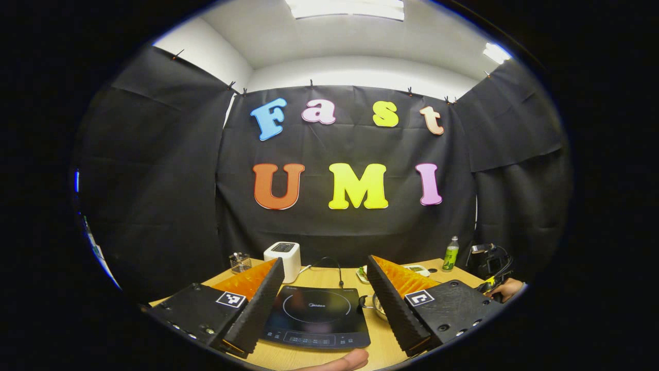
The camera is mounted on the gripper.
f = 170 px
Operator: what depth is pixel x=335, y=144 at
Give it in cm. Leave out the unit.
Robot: 101.3
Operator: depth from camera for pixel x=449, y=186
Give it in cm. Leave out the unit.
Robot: 90.8
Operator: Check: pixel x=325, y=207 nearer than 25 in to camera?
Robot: Nope.
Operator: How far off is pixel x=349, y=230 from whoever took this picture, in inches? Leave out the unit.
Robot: 35.7
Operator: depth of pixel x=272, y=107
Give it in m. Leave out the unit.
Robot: 1.058
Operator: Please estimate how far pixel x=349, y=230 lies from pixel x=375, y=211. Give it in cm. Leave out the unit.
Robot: 19.5
